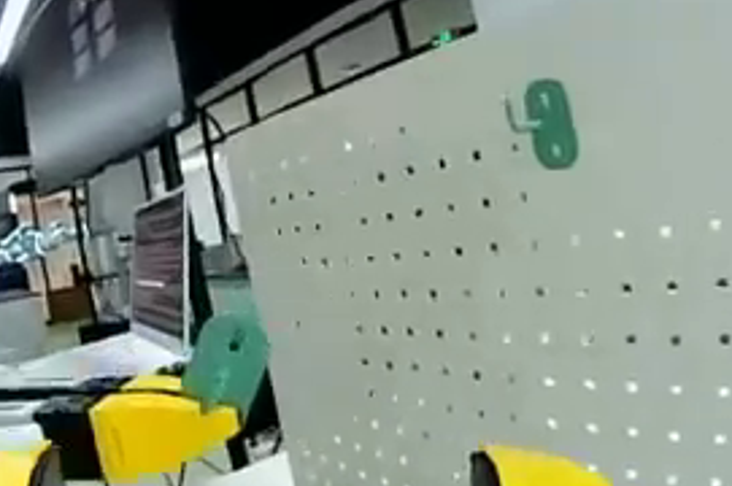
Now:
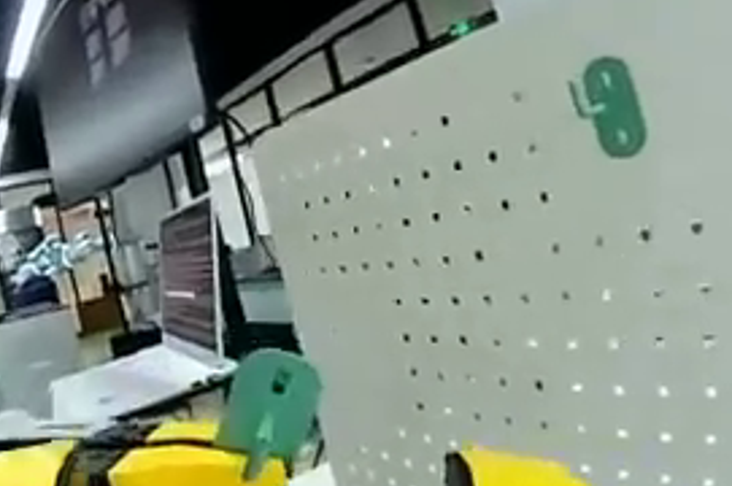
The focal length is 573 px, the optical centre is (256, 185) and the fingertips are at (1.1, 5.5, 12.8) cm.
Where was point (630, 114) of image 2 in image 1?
[565, 131]
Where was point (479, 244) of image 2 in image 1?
[430, 245]
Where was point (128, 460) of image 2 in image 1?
[105, 402]
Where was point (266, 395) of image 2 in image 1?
[223, 352]
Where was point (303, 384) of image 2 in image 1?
[254, 342]
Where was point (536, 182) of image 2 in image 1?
[482, 188]
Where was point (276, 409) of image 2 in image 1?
[232, 364]
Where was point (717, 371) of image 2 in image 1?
[685, 369]
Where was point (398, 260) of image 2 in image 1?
[354, 256]
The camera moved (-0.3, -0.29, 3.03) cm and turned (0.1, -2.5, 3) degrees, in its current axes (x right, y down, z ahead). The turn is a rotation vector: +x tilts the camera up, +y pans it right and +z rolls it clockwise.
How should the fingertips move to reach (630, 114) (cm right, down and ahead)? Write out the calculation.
Same point in image 1: (565, 131)
Lens distortion: too large to triangulate
Depth by eye ≈ 21.1 cm
Right of the camera ≈ 16.4 cm
Down from the camera ≈ -3.1 cm
Offset = (right, down, depth) − fingertips = (16.4, -3.1, 21.1) − (1.1, 5.5, 12.8) = (15.3, -8.6, 8.3) cm
Is that point where the fingertips would close? no
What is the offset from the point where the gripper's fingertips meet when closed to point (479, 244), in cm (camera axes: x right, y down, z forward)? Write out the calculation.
Same point in image 1: (430, 245)
Lens distortion: too large to triangulate
Depth by eye ≈ 30.1 cm
Right of the camera ≈ 12.4 cm
Down from the camera ≈ 3.3 cm
Offset = (right, down, depth) − fingertips = (12.4, 3.3, 30.1) − (1.1, 5.5, 12.8) = (11.3, -2.2, 17.3) cm
Is that point where the fingertips would close? no
